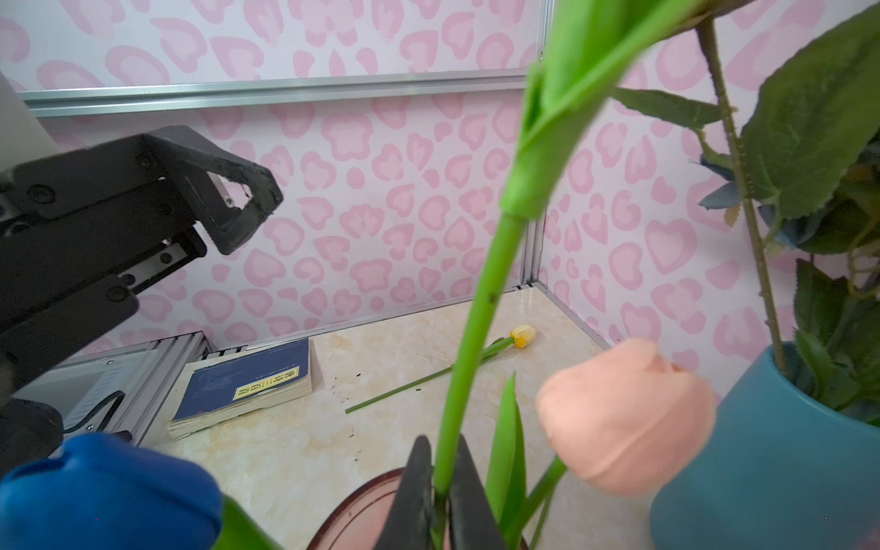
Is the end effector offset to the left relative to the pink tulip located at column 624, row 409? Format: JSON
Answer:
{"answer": true}
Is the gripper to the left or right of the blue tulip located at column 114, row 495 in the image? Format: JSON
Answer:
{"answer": "right"}
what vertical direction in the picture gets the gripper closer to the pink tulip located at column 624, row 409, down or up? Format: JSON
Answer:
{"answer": "up"}
